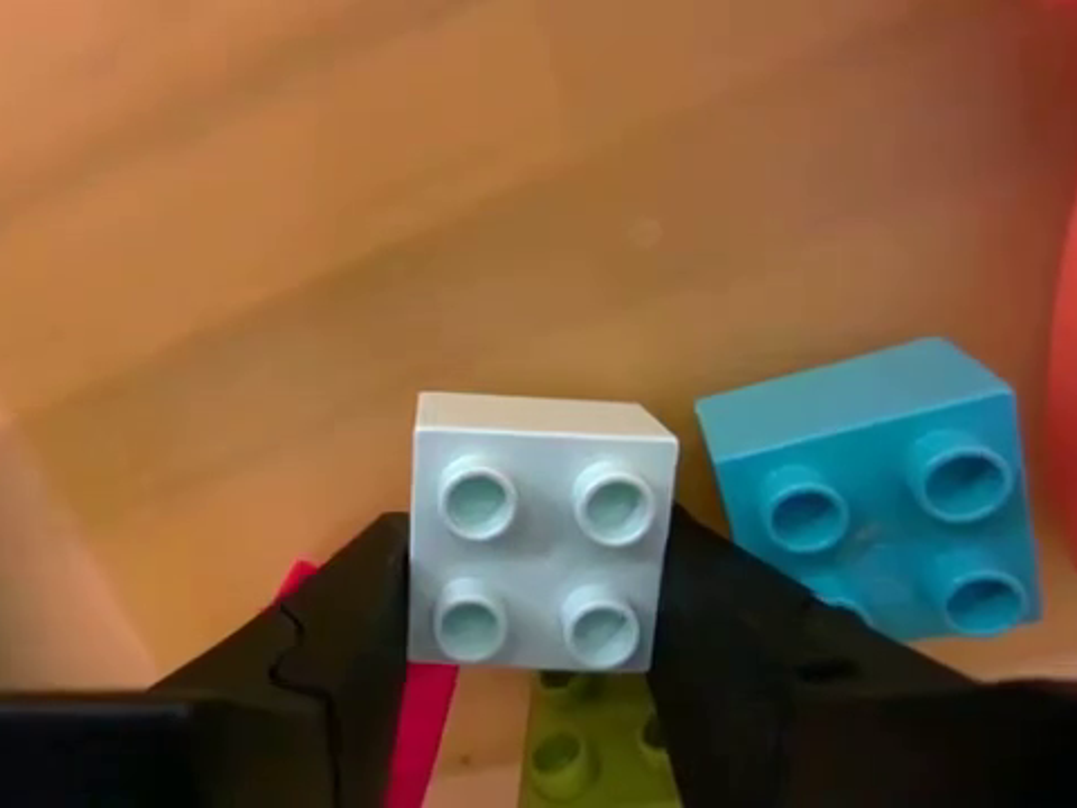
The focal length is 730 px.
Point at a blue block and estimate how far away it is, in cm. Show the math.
Position in the image: (869, 461)
Opposite edges: (844, 363), (918, 638)
Size in pixels = sqrt((918 - 844)^2 + (638 - 363)^2) = 285 px
Physical size ≈ 3.5 cm
Distance from the camera = focal length * physical size / size in pixels = 730 * 3.5 / 285 = 9.0 cm
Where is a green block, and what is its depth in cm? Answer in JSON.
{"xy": [593, 764], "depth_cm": 10.8}
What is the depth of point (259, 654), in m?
0.06
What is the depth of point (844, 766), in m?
0.05
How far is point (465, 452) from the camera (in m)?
0.09
